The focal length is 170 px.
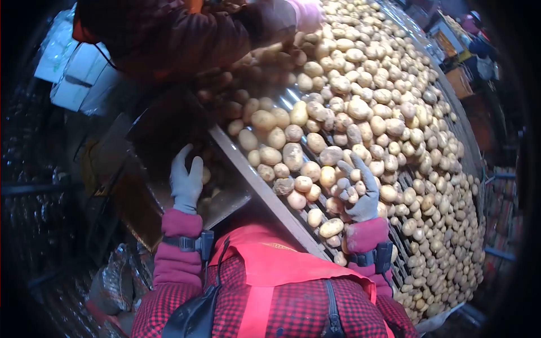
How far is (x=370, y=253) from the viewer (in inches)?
11.81

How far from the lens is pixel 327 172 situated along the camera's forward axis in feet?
1.283

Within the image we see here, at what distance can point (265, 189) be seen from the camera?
37.9 centimetres

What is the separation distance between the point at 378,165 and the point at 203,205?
2.023 feet

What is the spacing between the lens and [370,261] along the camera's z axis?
0.966 feet

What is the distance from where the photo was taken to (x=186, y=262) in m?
0.299

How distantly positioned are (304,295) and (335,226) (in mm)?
260

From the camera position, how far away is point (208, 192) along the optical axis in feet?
2.193

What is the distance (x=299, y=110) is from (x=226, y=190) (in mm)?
362

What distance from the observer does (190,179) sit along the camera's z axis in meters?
0.353

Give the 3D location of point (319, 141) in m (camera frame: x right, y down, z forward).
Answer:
(0.127, -0.072, 0.397)

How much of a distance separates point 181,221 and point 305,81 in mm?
454

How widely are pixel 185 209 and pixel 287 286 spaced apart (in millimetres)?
254

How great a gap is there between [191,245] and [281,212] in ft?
0.694

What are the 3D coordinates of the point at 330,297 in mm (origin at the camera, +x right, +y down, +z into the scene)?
(74, 144, 150)

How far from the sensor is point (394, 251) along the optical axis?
38.7cm

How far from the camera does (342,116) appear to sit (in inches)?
14.93

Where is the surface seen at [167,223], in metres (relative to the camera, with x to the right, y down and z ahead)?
(-0.206, 0.109, 0.309)
